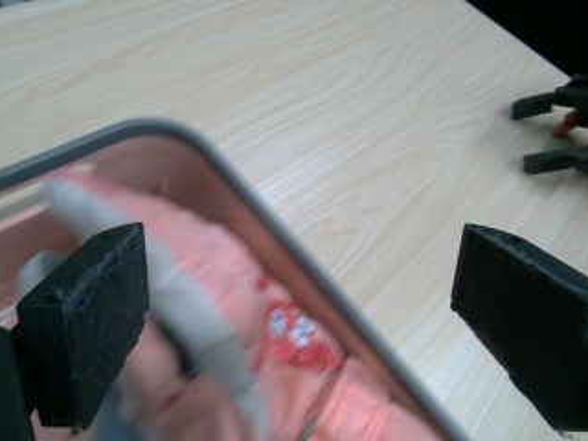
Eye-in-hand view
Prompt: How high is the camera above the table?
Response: 0.26 m

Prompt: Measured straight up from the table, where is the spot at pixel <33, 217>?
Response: 0.06 m

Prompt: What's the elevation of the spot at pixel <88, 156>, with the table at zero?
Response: 0.08 m

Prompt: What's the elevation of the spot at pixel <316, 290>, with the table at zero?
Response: 0.08 m

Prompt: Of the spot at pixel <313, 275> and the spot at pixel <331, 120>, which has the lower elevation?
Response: The spot at pixel <331, 120>

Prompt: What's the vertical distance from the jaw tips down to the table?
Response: 0.17 m

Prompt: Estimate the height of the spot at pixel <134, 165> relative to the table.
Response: 0.06 m

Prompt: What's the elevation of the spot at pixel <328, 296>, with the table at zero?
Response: 0.09 m

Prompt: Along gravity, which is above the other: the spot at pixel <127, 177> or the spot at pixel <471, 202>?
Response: The spot at pixel <127, 177>

